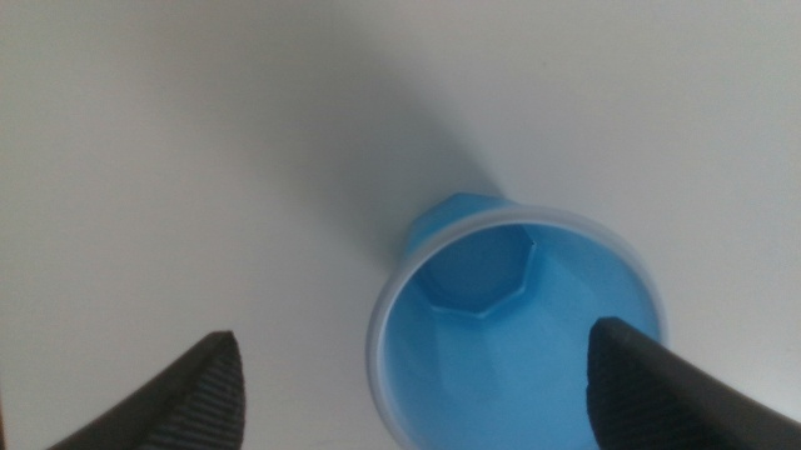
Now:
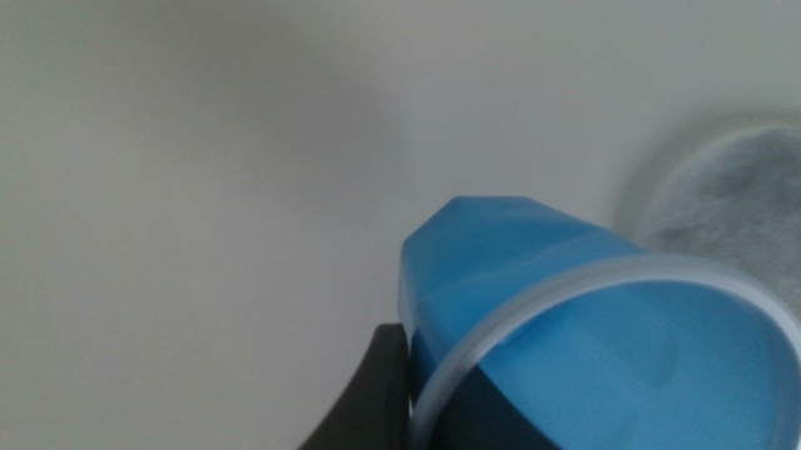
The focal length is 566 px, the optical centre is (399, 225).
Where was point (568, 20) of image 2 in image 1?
out of view
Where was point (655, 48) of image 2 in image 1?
out of view
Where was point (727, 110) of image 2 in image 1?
out of view
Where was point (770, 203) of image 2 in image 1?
out of view
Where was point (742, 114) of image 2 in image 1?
out of view
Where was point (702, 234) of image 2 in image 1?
out of view
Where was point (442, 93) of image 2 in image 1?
out of view
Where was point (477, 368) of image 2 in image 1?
on the gripper
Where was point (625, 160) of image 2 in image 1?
out of view
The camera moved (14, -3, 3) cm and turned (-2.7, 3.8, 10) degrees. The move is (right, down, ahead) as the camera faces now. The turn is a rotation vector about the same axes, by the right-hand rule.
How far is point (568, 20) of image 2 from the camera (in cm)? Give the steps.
In image 1: out of view, so can't triangulate
Depth by eye ≈ 18.7 cm
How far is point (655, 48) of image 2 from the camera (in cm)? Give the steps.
In image 1: out of view, so can't triangulate
Depth by eye ≈ 19.3 cm
